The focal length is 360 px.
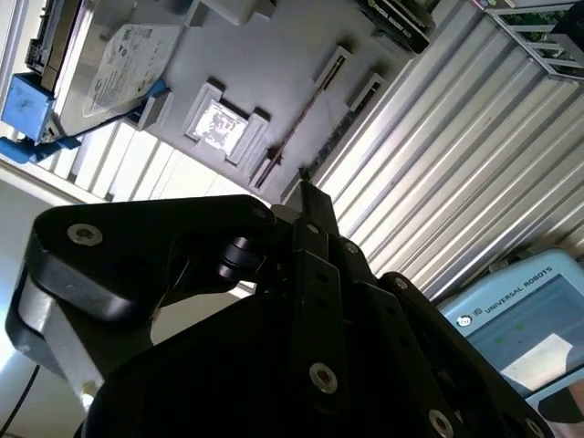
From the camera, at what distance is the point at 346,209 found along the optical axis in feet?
1.247

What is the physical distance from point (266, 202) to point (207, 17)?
17.2 cm

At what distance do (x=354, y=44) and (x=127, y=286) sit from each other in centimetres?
29.2

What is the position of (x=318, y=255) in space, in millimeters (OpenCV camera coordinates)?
(8, 11, 105)

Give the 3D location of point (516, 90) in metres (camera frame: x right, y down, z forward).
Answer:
(0.203, -0.115, 0.322)

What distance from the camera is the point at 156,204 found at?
0.307 ft

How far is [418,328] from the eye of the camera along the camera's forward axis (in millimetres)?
103

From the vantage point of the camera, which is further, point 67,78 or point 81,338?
point 67,78

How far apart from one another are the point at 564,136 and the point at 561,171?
0.036 metres

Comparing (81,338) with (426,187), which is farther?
(426,187)

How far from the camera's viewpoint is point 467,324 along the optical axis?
0.406m

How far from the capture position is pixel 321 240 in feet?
0.380

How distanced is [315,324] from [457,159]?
330mm

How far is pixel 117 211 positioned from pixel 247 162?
0.266m

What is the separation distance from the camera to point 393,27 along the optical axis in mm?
232

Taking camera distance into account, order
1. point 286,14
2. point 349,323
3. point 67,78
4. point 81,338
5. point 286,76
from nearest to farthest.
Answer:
point 81,338 → point 349,323 → point 67,78 → point 286,14 → point 286,76

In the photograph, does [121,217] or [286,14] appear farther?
[286,14]

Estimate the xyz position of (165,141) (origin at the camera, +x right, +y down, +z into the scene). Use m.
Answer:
(-0.118, -0.072, 0.340)

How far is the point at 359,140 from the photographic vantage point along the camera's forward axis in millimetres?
345

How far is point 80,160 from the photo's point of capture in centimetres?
35.7

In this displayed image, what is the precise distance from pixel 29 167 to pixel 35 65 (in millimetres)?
237

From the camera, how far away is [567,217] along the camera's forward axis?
1.254 feet

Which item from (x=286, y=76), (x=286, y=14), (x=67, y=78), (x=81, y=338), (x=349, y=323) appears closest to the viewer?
(x=81, y=338)
